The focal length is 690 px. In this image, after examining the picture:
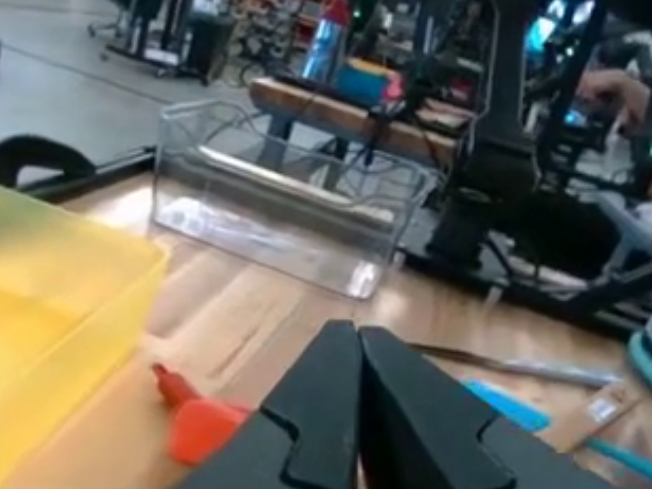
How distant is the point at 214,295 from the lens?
552 mm

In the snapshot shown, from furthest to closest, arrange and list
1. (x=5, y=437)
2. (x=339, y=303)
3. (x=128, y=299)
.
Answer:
(x=339, y=303) > (x=128, y=299) > (x=5, y=437)

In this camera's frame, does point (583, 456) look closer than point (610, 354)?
Yes

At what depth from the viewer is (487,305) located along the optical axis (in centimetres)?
71.3

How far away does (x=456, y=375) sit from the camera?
54.9 cm

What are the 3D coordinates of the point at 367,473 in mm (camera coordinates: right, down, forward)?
(5, 31, 93)

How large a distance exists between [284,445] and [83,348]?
312 millimetres

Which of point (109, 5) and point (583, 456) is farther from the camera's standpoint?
point (109, 5)

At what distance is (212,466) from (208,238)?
1.976 feet

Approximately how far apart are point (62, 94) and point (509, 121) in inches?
164.03

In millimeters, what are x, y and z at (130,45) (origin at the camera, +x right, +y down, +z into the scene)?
(-1511, -1526, 5193)

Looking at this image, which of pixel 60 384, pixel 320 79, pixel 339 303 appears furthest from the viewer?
pixel 320 79

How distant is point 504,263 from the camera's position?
768 millimetres

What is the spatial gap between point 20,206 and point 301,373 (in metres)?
0.423

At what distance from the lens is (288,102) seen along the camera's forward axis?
5.924 ft

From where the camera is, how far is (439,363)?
0.560 m

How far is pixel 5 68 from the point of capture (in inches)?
174.38

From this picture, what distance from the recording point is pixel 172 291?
0.539 m

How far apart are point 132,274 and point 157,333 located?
51mm

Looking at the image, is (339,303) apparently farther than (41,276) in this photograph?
Yes

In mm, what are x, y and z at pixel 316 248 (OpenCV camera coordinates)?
(-10, 4, 649)

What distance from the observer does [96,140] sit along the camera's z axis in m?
3.668

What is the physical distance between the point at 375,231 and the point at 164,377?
0.290 meters
